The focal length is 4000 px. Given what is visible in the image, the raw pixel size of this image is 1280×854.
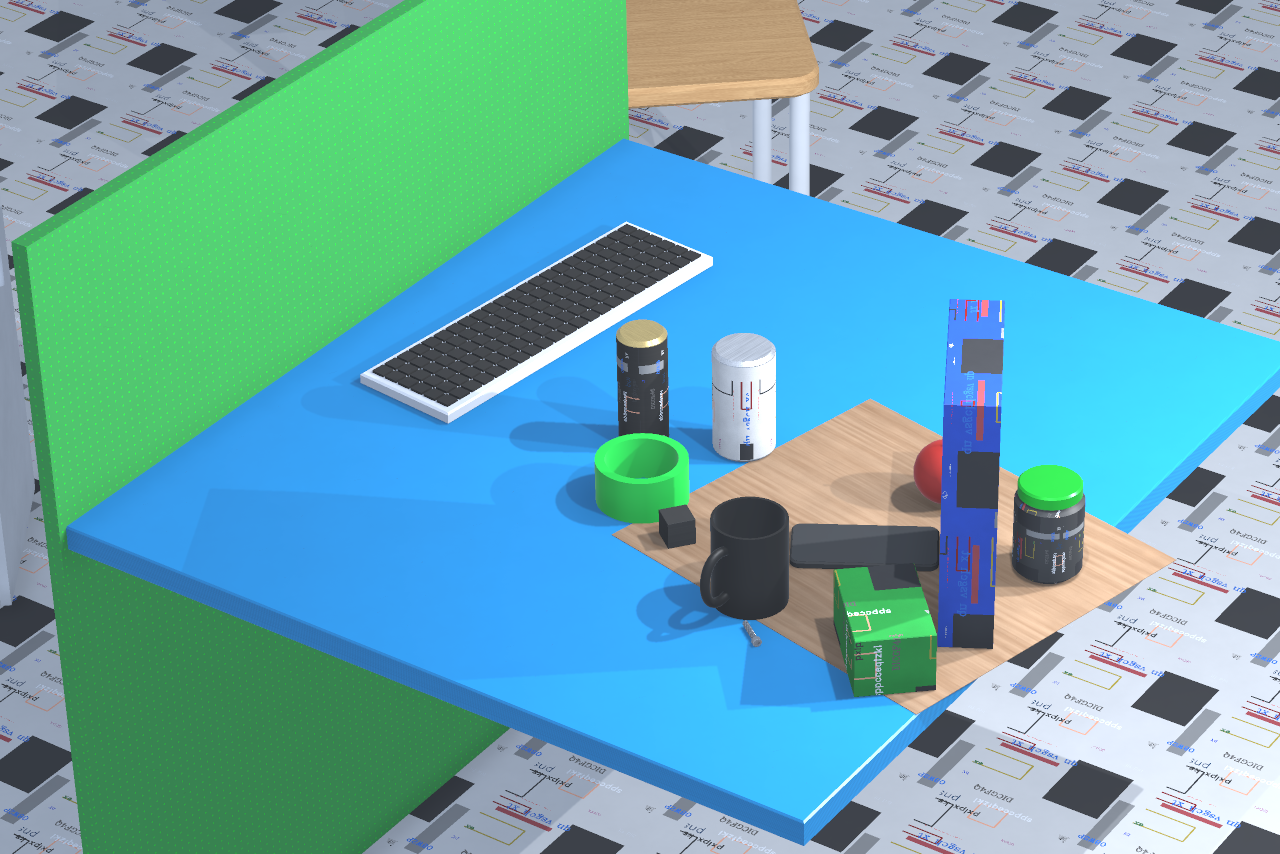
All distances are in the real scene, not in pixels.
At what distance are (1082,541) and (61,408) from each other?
40.53 inches

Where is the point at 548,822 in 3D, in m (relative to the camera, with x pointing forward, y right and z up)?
(4.802, -0.110, -0.474)

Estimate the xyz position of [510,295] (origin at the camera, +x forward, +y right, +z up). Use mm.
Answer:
(4434, -143, 146)

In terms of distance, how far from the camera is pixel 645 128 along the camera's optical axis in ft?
20.67

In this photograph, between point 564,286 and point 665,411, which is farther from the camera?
point 564,286

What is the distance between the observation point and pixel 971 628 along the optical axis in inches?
152.07

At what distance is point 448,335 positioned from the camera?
4.36 metres

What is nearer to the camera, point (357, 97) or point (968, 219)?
point (357, 97)

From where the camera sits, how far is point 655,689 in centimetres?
382.9

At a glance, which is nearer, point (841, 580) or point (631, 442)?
point (841, 580)

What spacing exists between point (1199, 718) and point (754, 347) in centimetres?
110.2

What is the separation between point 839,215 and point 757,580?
2.687 ft

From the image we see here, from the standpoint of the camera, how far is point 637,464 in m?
4.13

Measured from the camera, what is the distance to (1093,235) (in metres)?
5.98

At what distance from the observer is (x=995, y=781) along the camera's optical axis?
485.4cm

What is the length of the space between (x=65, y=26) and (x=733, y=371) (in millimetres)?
2813

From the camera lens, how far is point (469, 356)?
4324mm
